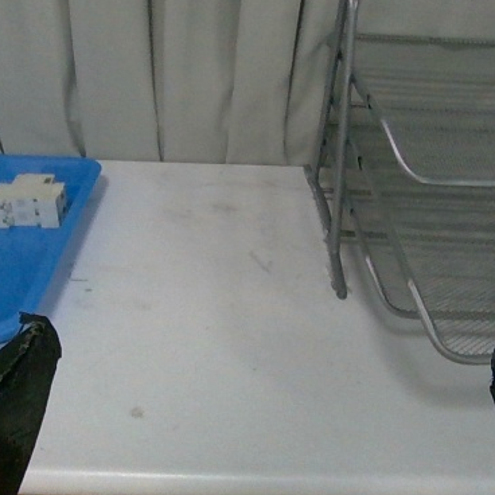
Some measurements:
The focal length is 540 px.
Quick one: fingertip distance to the rack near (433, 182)? -> 31.6 centimeters.
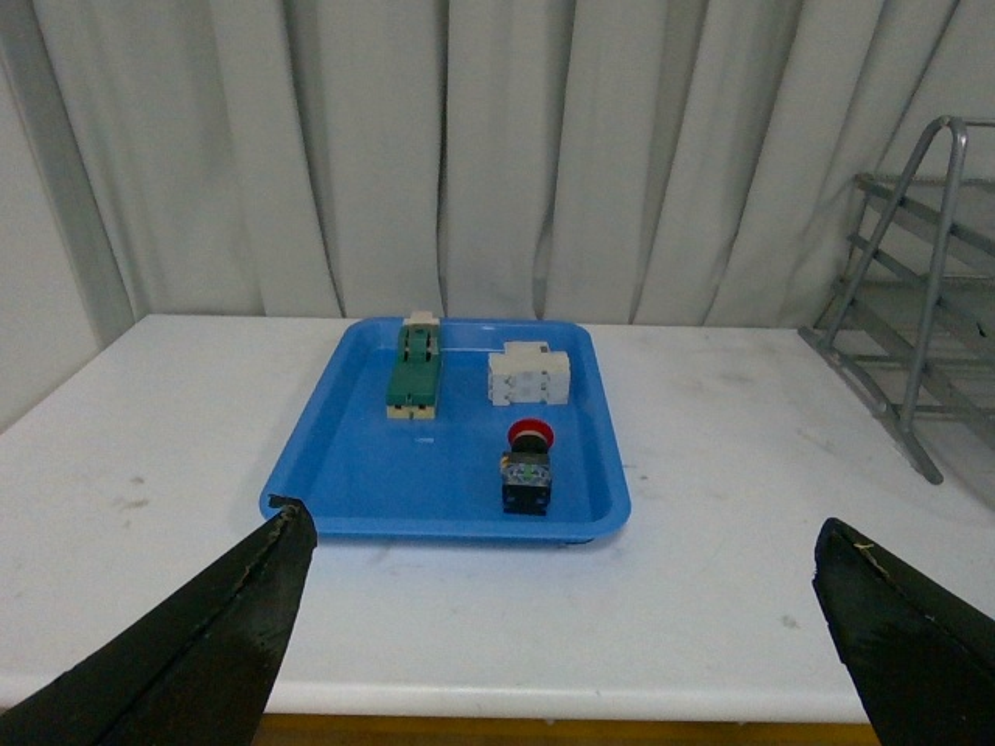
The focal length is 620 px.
Quick one: fingertip distance to the button near (527, 468)? -> 36.6 centimeters.
